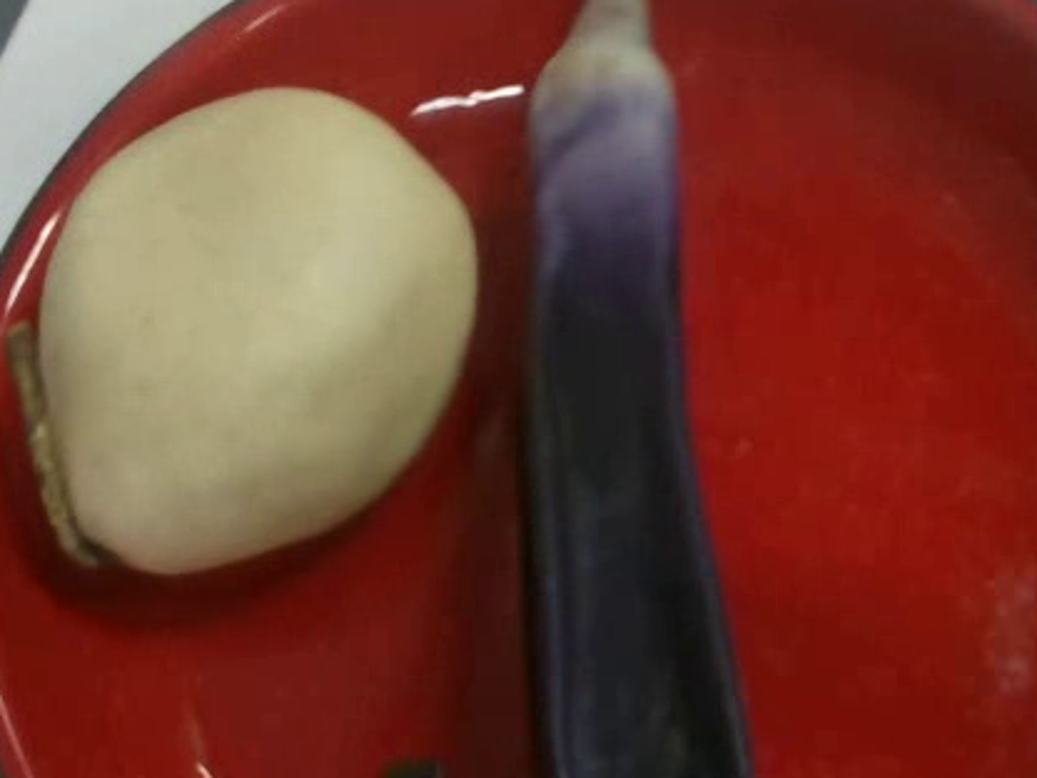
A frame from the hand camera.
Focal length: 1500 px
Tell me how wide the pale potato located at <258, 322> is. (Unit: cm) 8.4
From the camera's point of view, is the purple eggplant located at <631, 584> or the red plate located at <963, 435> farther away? red plate
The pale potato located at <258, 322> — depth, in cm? 24.7
